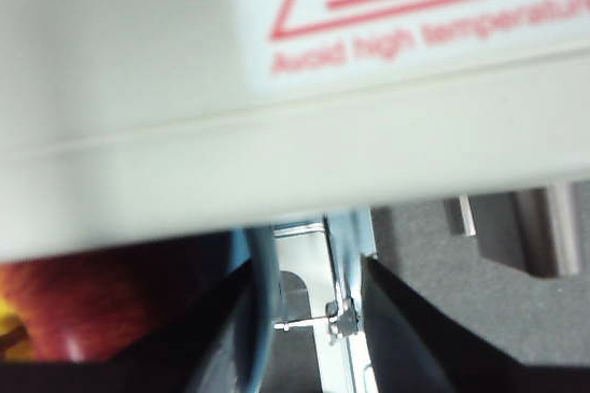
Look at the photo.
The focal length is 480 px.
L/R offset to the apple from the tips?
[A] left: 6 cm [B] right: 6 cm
A
